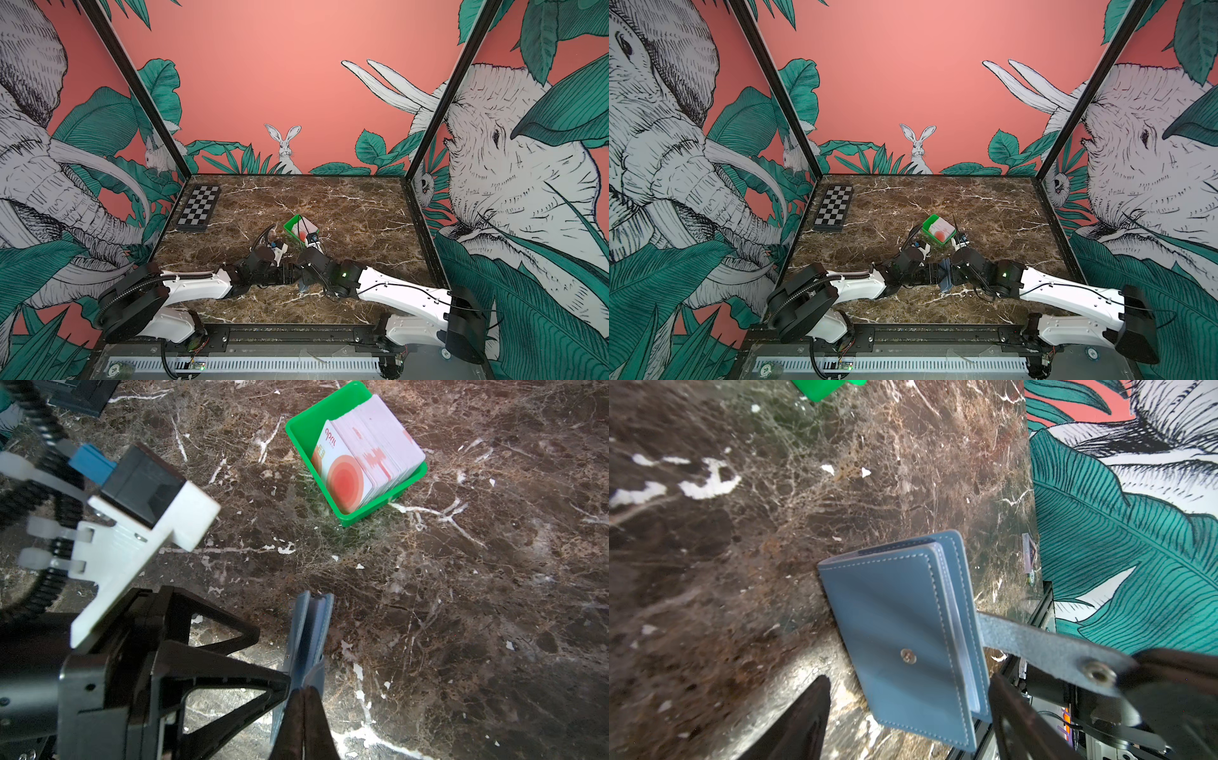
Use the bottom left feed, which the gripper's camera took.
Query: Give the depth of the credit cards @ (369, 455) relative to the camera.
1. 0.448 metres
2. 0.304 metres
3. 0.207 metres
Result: 3
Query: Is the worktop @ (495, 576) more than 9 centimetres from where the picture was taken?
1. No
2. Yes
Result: 2
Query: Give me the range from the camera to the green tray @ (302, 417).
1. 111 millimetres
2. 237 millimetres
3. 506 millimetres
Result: 2
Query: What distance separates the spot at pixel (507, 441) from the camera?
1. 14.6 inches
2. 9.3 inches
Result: 2
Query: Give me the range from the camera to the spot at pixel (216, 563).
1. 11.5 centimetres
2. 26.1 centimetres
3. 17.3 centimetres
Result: 2
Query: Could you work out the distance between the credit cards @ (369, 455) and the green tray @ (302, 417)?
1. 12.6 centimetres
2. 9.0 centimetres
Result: 2
